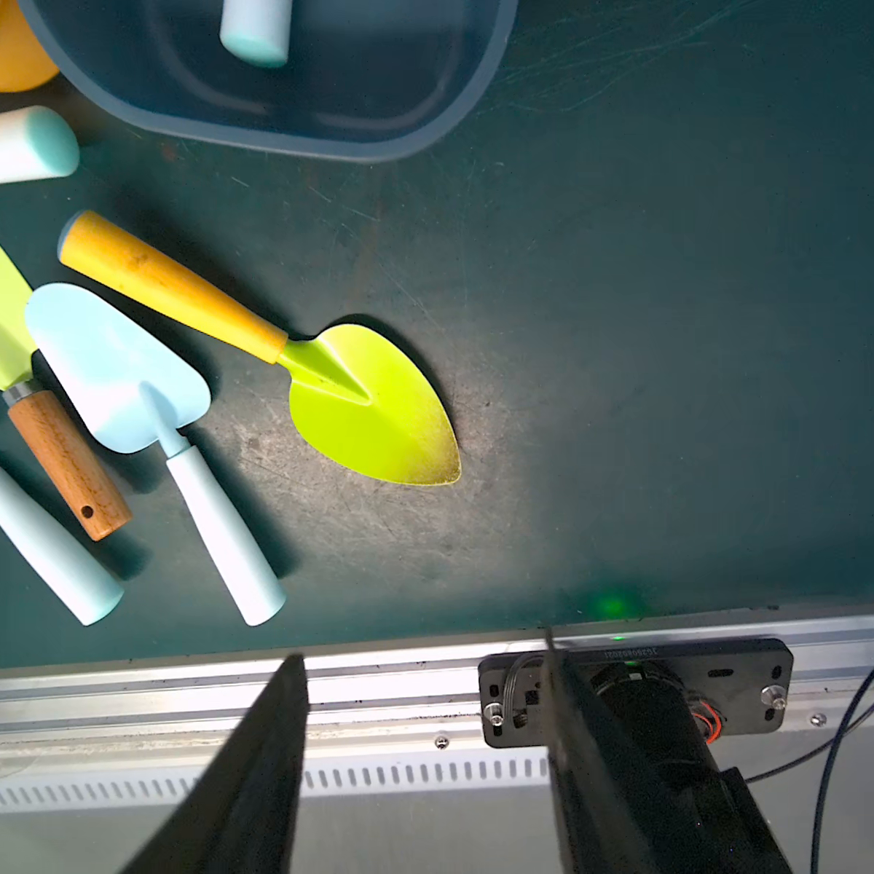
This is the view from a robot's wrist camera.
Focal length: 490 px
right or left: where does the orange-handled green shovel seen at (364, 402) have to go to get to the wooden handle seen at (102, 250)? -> left
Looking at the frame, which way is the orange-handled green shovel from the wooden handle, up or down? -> down
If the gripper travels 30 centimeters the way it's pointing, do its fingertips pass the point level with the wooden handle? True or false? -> true
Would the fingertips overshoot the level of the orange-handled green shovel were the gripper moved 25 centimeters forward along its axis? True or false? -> true
